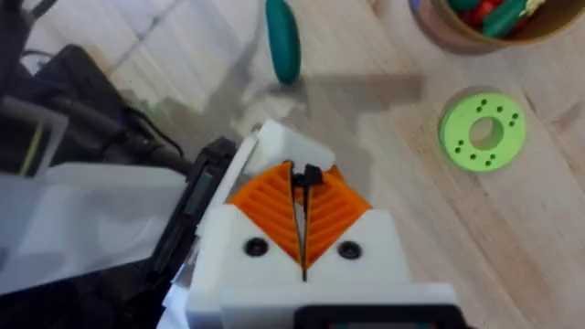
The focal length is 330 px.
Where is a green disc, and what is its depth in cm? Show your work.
Location: (482, 155)
Edges: (440, 132), (525, 132)
Span in pixels = 525 − 440 = 85 px
True span ≈ 9.0 cm
Depth = focal length × true span / span in pixels = 330 × 9.0 / 85 = 34.9 cm
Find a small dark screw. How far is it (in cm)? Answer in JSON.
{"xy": [348, 248], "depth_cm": 13.9}
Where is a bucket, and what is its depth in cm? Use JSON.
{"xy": [452, 33], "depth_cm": 30.7}
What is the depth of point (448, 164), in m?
0.395
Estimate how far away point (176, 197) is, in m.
0.206
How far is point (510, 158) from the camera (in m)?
0.371
